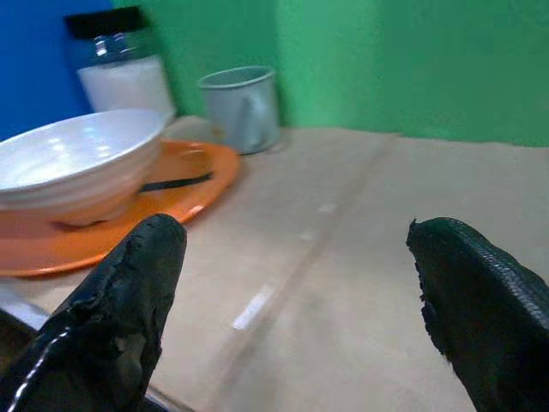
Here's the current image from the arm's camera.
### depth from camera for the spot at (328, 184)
about 331mm

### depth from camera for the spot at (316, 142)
about 408mm

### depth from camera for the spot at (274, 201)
about 314mm

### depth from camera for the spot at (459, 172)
about 318mm

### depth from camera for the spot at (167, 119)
about 499mm

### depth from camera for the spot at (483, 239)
about 76mm

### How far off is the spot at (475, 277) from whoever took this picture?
about 71mm

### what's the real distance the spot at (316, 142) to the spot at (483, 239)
about 341mm

